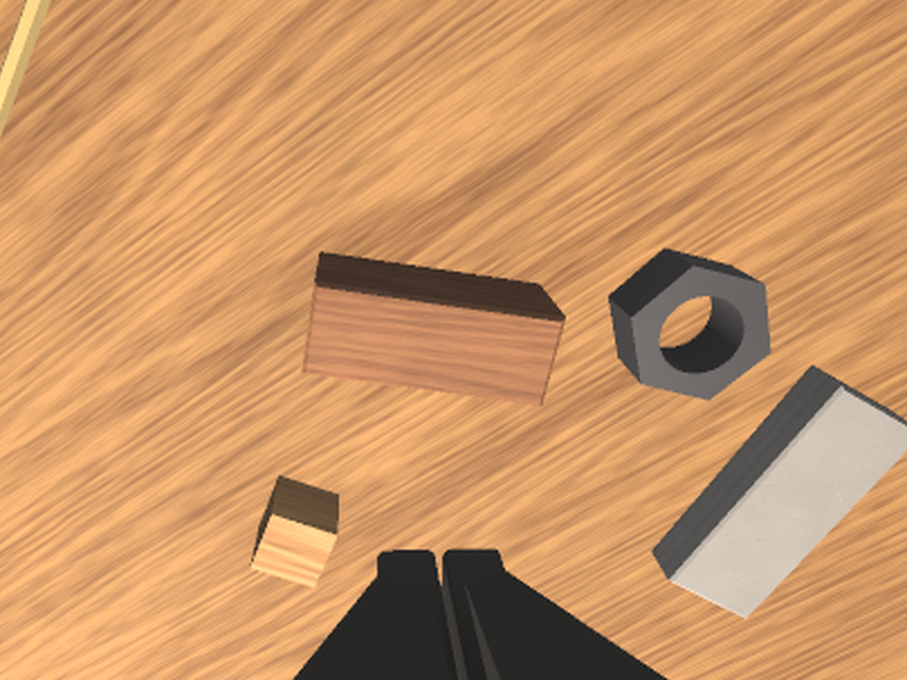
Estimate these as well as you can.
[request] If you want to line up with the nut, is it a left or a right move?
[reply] Right
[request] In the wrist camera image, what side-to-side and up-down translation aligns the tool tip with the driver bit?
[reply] 95 mm left; 75 mm up
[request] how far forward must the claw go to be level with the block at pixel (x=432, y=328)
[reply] 112 mm
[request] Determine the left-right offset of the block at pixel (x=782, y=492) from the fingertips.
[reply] 132 mm right
